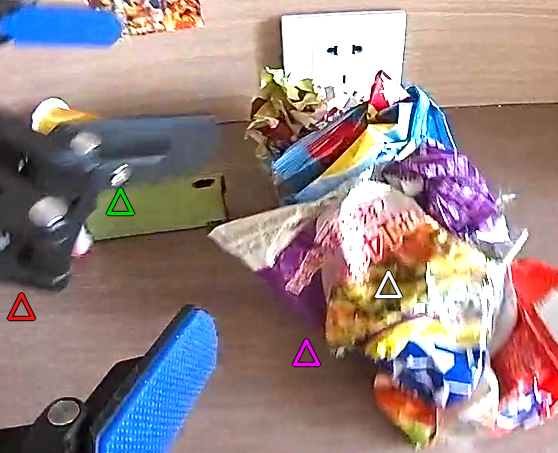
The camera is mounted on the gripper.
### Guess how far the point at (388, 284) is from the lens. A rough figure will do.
Depth: 6 inches.

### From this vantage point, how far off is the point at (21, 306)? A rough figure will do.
About 10 inches from the camera.

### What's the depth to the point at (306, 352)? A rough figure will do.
I'd say 9 inches.

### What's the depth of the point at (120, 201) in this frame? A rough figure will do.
Roughly 11 inches.

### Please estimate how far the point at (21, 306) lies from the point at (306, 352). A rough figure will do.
~7 inches

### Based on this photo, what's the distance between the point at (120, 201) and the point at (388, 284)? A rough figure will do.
About 7 inches, straight-line.

